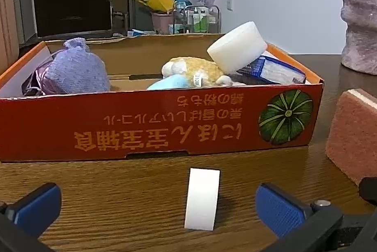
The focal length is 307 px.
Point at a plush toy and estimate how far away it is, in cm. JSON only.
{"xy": [193, 69], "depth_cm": 31.2}
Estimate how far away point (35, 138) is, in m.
0.27
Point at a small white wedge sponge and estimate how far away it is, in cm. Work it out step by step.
Position in the image: (202, 199)
Endpoints: (186, 198), (217, 201)
Size in the image = √((217 − 186)² + (201 − 198)²) = 31 px
Actual size ≈ 2.1 cm
Distance from the camera = focal length × actual size / size in the image = 307 × 2.1 / 31 = 20.8 cm
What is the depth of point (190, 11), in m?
1.91
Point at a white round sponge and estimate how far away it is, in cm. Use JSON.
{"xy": [236, 47], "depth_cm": 30.0}
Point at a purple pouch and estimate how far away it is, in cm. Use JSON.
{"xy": [77, 68], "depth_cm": 28.5}
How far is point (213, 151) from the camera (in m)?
0.29
